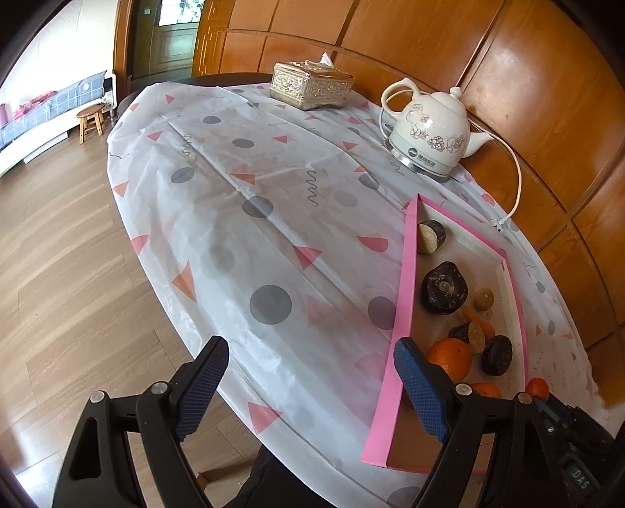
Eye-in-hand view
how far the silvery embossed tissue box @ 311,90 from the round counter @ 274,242 0.403 m
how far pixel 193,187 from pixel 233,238 0.082 m
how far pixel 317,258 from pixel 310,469 0.174 m
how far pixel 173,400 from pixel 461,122 0.512 m
